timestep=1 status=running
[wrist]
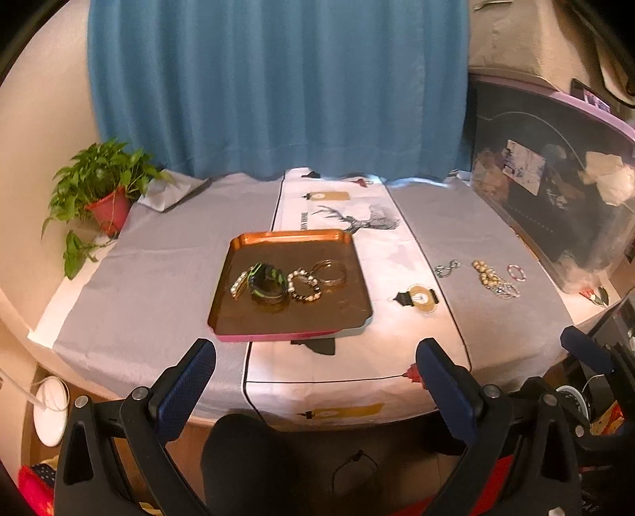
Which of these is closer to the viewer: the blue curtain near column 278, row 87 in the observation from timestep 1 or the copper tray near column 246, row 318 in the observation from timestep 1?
the copper tray

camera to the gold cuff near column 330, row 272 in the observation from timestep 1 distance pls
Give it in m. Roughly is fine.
roughly 0.44 metres

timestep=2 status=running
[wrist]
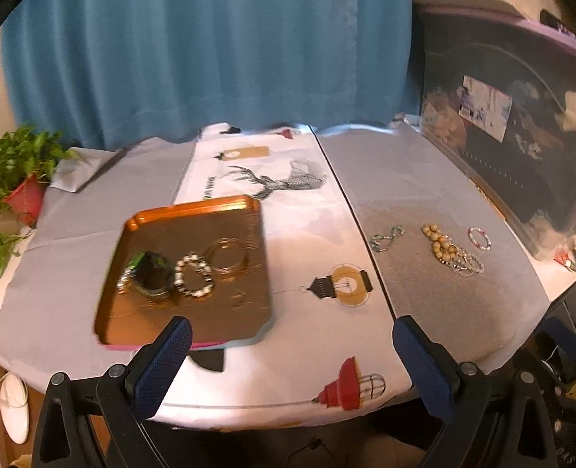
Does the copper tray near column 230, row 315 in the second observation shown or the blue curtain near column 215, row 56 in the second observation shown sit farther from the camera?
the blue curtain

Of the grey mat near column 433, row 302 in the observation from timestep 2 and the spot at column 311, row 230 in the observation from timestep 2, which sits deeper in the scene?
the spot at column 311, row 230 in the observation from timestep 2

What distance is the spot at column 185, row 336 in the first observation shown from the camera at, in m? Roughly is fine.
roughly 0.34 metres

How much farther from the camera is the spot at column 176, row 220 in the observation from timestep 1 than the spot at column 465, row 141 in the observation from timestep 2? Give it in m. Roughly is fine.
0.15 metres

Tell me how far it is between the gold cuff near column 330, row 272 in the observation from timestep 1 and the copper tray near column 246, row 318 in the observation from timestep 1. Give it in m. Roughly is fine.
roughly 0.17 metres

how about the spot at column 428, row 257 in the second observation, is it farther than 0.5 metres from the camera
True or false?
false

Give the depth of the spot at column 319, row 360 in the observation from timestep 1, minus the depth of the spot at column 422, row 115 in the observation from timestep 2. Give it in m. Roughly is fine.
-0.32 metres

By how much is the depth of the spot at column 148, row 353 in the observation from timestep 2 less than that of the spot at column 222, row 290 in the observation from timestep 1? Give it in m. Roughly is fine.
0.34 metres

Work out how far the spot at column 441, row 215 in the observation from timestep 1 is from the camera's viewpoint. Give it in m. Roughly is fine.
roughly 0.60 metres

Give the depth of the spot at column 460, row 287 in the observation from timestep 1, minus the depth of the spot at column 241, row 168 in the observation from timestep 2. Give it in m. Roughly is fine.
-0.11 metres

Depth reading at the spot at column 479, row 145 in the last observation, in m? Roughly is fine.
roughly 0.42 metres

